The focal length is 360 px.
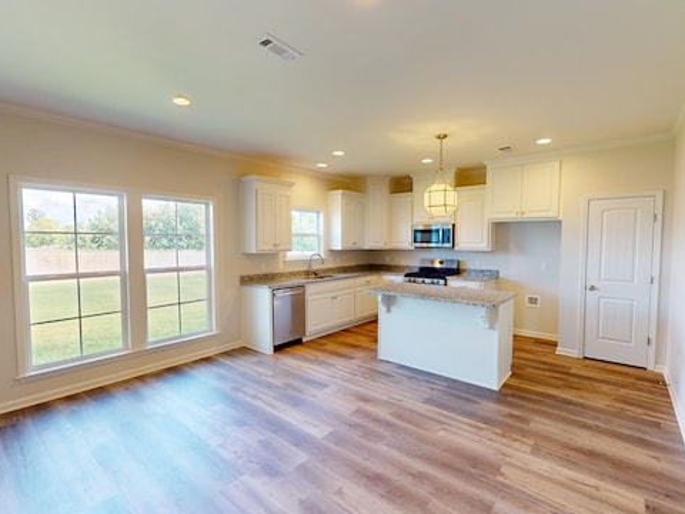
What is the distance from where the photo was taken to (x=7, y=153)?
3060mm

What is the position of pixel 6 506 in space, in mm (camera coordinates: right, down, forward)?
(-1933, 1431, 2009)

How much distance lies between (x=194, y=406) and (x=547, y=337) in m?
4.83

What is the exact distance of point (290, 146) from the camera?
14.5 feet

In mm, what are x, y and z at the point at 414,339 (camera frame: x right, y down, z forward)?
(836, 955, 4171)

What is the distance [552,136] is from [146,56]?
403cm

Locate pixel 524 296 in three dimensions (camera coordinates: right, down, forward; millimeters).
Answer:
(2784, 601, 5524)

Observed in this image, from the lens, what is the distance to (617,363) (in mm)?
4343

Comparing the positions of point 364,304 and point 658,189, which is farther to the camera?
point 364,304

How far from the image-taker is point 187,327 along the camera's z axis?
448 centimetres

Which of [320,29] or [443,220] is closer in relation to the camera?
[320,29]

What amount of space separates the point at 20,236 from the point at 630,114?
225 inches

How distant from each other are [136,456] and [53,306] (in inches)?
74.7

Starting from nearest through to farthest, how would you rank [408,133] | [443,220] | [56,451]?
[56,451]
[408,133]
[443,220]

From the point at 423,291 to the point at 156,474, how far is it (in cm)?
290

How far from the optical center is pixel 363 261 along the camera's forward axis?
725 cm

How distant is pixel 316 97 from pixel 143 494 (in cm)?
301

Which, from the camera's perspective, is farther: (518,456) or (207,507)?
(518,456)

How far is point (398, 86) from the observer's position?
272cm

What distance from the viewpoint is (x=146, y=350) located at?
404 centimetres

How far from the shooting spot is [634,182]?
4192mm

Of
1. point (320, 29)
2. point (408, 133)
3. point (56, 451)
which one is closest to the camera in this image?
point (320, 29)

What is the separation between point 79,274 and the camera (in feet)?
11.7
